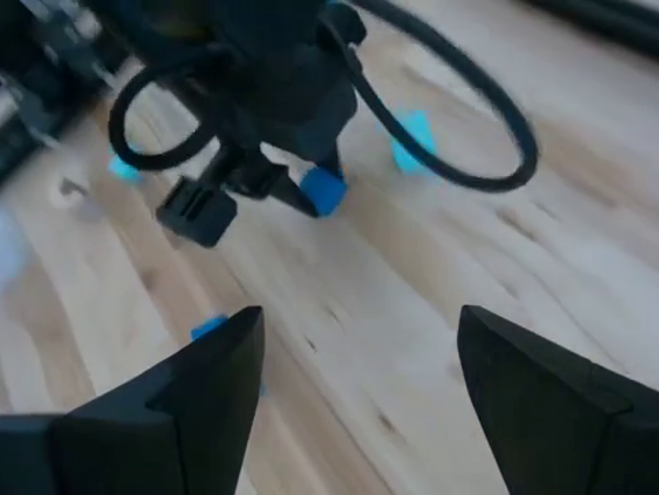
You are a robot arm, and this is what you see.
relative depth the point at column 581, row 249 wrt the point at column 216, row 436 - 21.3 cm
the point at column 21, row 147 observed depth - 54.3 cm
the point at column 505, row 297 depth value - 29.0 cm
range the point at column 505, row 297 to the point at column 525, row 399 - 22.8 cm
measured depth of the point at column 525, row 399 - 7.7 cm
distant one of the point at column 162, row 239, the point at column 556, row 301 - the point at column 162, row 239
